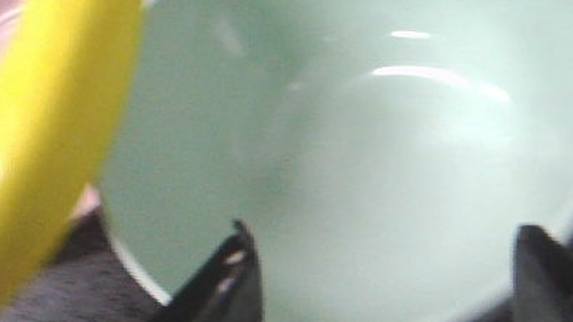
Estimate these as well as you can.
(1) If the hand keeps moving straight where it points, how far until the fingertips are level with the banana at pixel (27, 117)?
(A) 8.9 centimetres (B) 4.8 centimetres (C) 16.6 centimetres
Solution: A
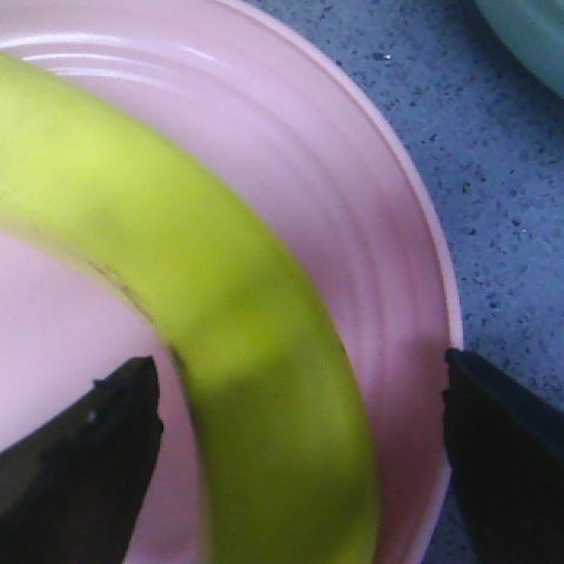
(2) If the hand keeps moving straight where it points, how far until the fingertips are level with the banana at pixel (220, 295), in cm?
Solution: 1.0 centimetres
